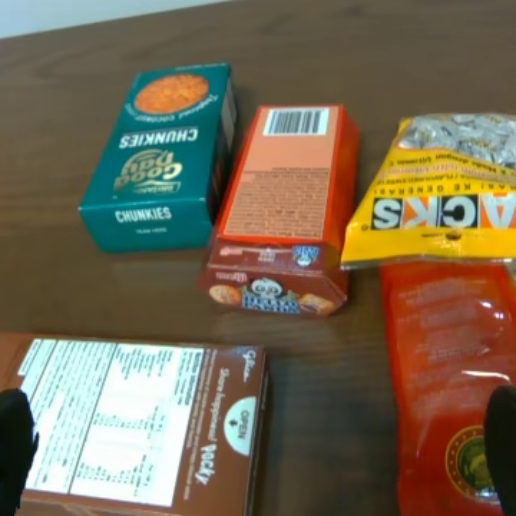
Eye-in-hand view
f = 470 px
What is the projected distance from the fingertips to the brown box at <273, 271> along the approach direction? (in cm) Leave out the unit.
13.6
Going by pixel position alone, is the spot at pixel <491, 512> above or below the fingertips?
below
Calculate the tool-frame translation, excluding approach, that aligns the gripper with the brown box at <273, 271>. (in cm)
1.0 to the right / 3.2 down
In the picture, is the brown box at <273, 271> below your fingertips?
no
